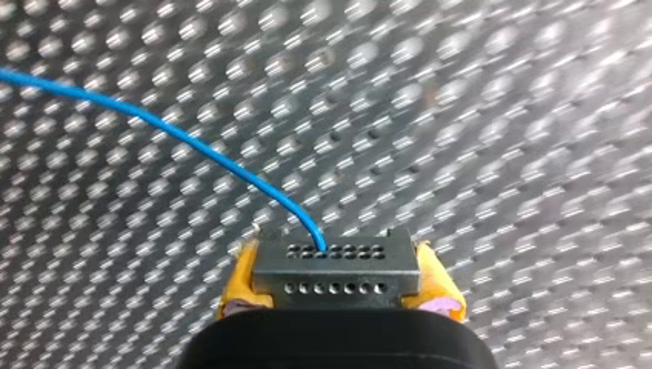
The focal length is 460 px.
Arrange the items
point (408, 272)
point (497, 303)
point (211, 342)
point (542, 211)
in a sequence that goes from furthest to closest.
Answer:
point (497, 303) → point (542, 211) → point (408, 272) → point (211, 342)

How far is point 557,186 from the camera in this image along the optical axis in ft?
0.73

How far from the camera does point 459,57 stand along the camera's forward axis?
20.6cm

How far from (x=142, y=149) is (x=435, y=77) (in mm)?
160

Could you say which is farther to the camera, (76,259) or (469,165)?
(76,259)

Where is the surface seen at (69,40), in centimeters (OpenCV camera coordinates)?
(-13.1, -7.9, 23.5)

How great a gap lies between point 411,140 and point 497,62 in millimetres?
51

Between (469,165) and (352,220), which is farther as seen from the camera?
(352,220)

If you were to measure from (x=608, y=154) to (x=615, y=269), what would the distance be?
6.5cm

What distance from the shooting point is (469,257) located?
0.818ft

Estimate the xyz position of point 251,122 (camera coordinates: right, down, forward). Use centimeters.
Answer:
(-3.9, -3.9, 23.7)

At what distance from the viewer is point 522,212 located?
0.23m

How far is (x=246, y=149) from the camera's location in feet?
0.80

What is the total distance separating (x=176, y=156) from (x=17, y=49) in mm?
97

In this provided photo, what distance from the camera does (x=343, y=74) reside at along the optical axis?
0.22 meters

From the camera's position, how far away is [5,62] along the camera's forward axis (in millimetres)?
247

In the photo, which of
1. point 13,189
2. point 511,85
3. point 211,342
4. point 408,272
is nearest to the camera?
point 211,342

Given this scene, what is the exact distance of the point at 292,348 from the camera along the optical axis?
0.08m

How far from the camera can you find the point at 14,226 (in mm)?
297

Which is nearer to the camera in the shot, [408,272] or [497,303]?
[408,272]

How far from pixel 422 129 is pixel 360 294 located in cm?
12.7

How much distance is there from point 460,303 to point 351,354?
0.05m

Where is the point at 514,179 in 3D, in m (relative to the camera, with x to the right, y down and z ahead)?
(0.091, -0.009, 0.226)
